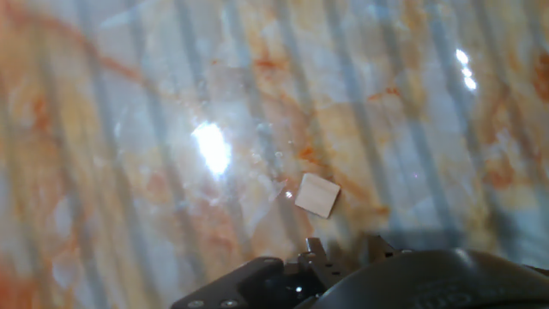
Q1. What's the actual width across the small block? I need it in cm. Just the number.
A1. 3.1

